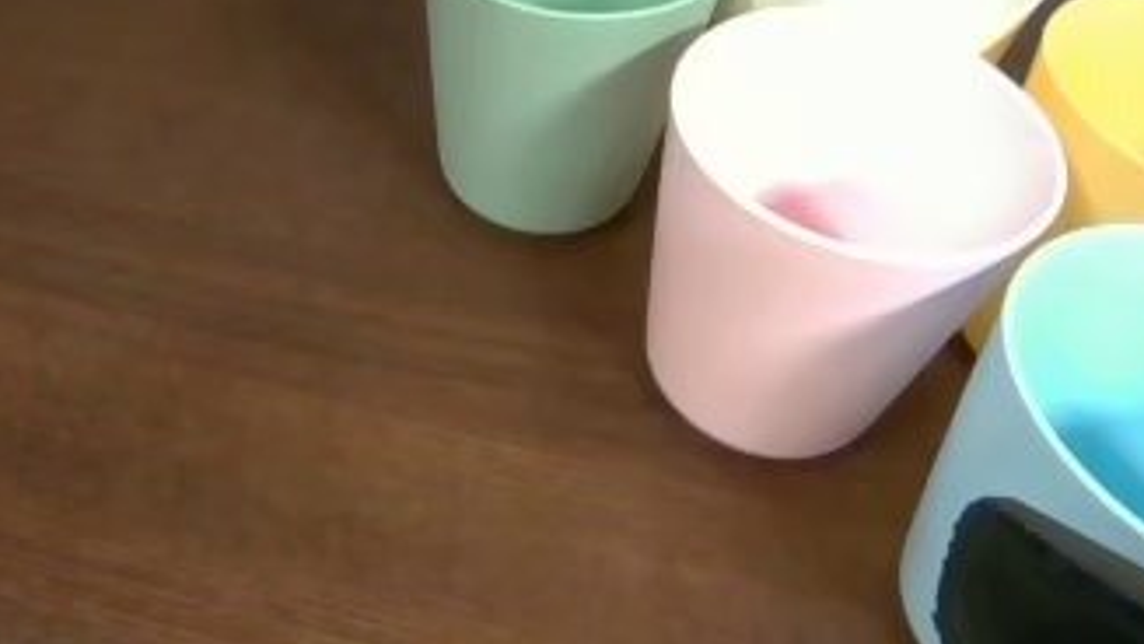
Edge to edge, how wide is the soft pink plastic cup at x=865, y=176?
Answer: 9.8 cm
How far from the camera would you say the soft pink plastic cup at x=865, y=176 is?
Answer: 27.0 cm
